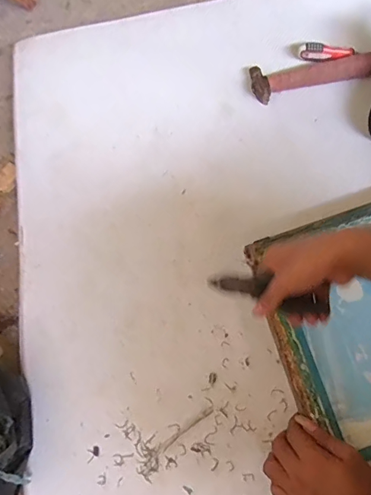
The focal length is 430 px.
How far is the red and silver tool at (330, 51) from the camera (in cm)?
82.4
